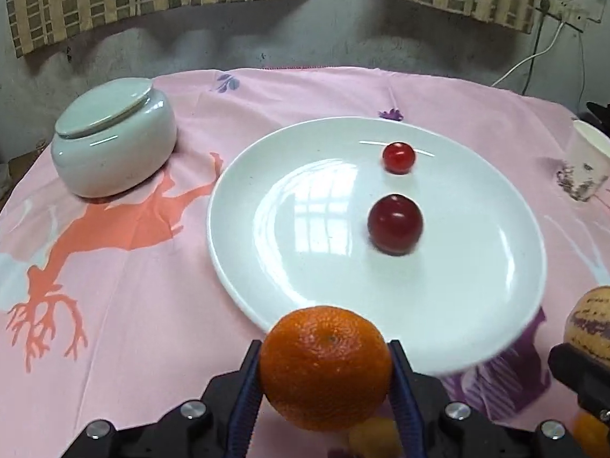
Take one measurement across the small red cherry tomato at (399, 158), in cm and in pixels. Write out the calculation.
Physical size ≈ 3.2 cm
Opposite edges: (381, 158), (416, 158)
Size in pixels = 416 - 381 = 35 px
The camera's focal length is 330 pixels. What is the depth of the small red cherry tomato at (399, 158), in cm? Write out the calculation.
Depth = focal length × physical size / size in pixels = 330 × 3.2 / 35 = 30.2 cm
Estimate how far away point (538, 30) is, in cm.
68.4
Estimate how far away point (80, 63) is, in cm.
67.9
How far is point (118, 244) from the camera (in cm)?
23.3
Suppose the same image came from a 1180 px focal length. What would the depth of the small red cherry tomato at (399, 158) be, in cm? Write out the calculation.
Depth = focal length × physical size / size in pixels = 1180 × 3.2 / 35 = 107.9 cm
